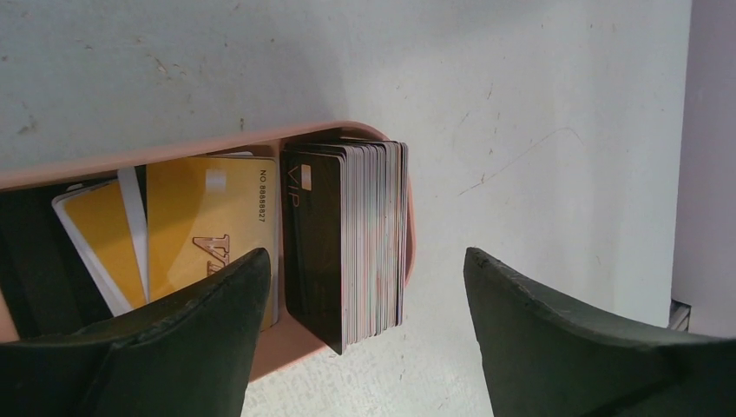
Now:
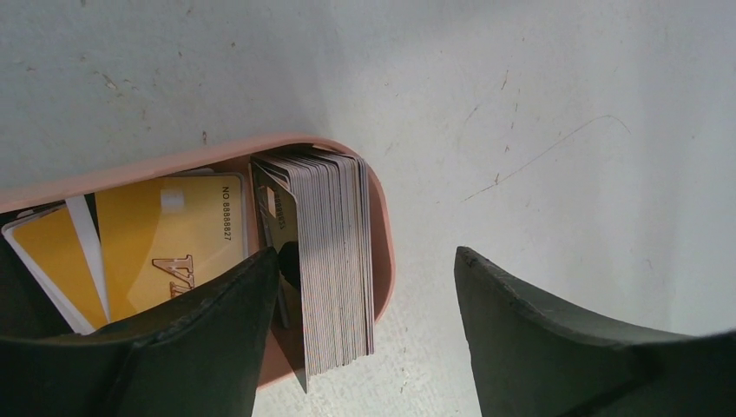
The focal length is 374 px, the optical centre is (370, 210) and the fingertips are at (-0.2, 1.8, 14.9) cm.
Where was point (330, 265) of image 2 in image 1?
[372, 236]
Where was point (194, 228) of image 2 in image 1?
[233, 208]
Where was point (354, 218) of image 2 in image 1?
[395, 195]
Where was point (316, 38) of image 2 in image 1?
[342, 41]
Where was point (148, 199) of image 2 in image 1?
[195, 178]
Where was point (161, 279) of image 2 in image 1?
[200, 257]
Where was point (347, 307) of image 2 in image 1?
[383, 278]
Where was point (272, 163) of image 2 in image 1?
[316, 145]
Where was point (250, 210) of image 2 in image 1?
[280, 195]
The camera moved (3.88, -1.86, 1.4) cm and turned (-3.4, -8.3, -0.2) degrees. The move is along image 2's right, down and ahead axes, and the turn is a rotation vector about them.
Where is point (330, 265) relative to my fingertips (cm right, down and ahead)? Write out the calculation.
In image 1: (372, 236)
Lens distortion: small
Corrected for the turn = (372, 236) rotated by (3.4, 8.3, 0.2) degrees = (426, 214)
Shift in x = 426 − 330 = 96 px
Pixels from centre = 426 − 370 = 56 px
Depth = (focal length × move right − pixels from centre × move ahead) / shift = (374 × 3.88 − 56 × 1.4) / 96 = (1451.12 − 78.4) / 96 = 1372.72 / 96 = 14.3 cm
Right of the camera = (x − centre x) × depth / focal length = (330 − 370) × 14.3 / 374 = -1.5 cm
Down from the camera = (y − centre y) × depth / focal length = (265 − 210) × 14.3 / 374 = 2.1 cm
From the fingertips = (right, down, depth) − fingertips = (-1.5, 2.1, 14.3) − (-0.2, 1.8, 14.9) = (-1.3, 0.3, -0.6) cm
Between the fingers? yes
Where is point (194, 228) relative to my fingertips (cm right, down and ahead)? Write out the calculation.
In image 1: (233, 208)
Lens distortion: small
Corrected for the turn = (233, 208) rotated by (3.4, 8.3, 0.2) degrees = (292, 186)
Shift in x = 292 − 194 = 98 px
Pixels from centre = 292 − 370 = -78 px
Depth = (focal length × move right − pixels from centre × move ahead) / shift = (374 × 3.88 − (-78) × 1.4) / 98 = (1451.12 − (-109.2)) / 98 = 1560.32 / 98 = 15.9 cm
Right of the camera = (x − centre x) × depth / focal length = (194 − 370) × 15.9 / 374 = -7.5 cm
Down from the camera = (y − centre y) × depth / focal length = (228 − 210) × 15.9 / 374 = 0.8 cm
From the fingertips = (right, down, depth) − fingertips = (-7.5, 0.8, 15.9) − (-0.2, 1.8, 14.9) = (-7.3, -1.0, 1.0) cm
Between the fingers? no
